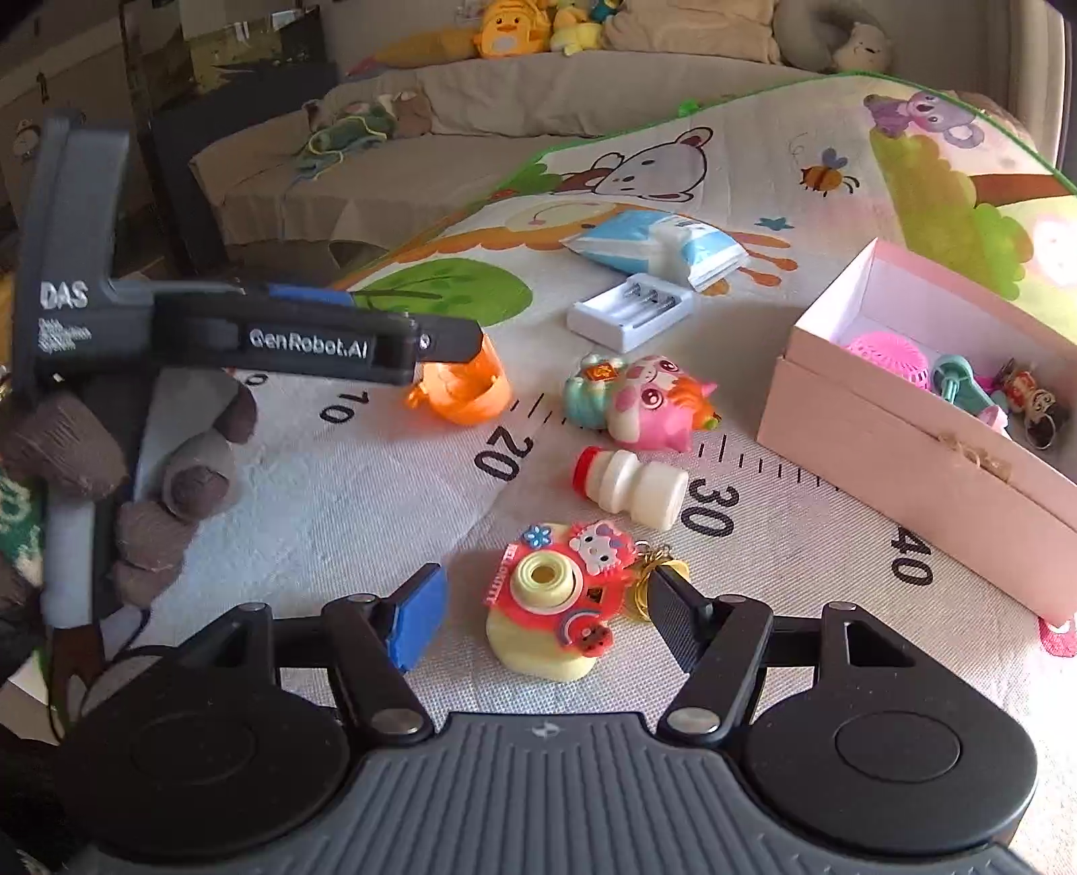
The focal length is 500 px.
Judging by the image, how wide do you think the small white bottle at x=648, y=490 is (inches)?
About 0.9 inches.

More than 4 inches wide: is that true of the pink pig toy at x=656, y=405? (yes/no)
No

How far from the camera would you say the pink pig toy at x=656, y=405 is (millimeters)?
Approximately 212 millimeters.

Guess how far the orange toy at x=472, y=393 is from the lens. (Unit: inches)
It's roughly 9.7 inches from the lens.

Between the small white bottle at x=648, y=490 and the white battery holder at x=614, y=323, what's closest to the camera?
The small white bottle, I think.

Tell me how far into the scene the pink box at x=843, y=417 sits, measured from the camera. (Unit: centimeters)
It's 19.0 centimeters away.

